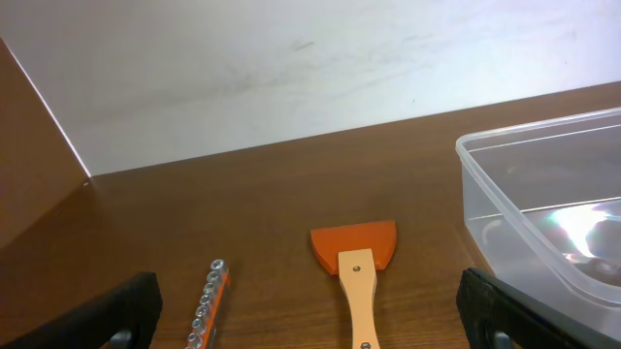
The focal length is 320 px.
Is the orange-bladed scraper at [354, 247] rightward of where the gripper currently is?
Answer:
Yes
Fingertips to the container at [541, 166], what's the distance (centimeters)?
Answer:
About 31.0 cm
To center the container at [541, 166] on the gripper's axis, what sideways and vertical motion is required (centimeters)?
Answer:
Right: 22.5 cm, down: 5.4 cm
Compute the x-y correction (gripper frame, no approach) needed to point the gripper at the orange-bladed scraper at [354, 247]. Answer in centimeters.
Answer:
Right: 4.5 cm, down: 14.1 cm
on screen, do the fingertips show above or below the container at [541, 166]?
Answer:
Below
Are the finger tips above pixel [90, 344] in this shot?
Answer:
Yes
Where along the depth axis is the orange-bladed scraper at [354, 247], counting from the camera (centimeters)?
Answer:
About 33.0 cm
